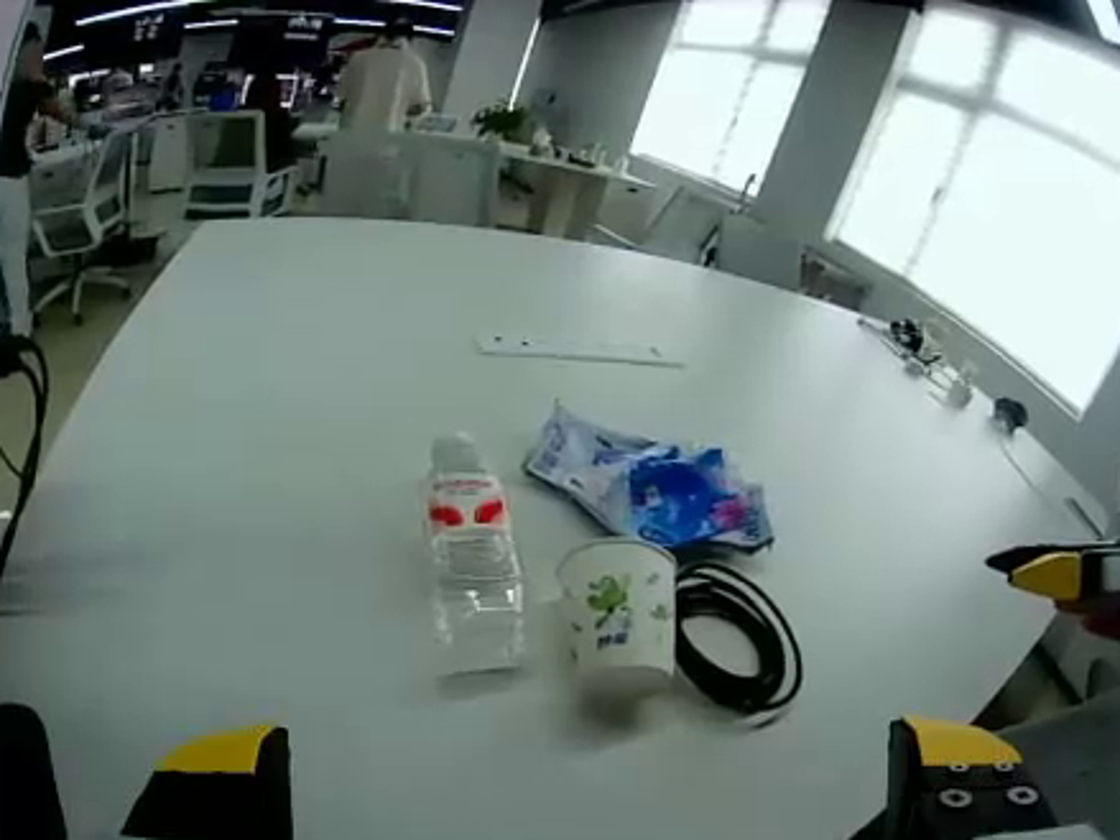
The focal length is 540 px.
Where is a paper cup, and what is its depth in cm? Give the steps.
Position in the image: (616, 583)
Edges: (616, 539), (616, 700)
Size in the image = 700 − 539 = 161 px
Real size ≈ 9.2 cm
Depth = focal length × real size ÷ size in the image = 540 × 9.2 ÷ 161 = 30.9 cm
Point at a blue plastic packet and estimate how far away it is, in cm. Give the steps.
Position in the image: (667, 494)
Edges: (531, 453), (767, 518)
Size in the image = √((767 − 531)² + (518 − 453)²) = 245 px
Real size ≈ 20.7 cm
Depth = focal length × real size ÷ size in the image = 540 × 20.7 ÷ 245 = 45.6 cm
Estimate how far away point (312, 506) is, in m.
0.34
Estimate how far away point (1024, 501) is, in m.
0.85
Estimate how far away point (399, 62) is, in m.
1.86
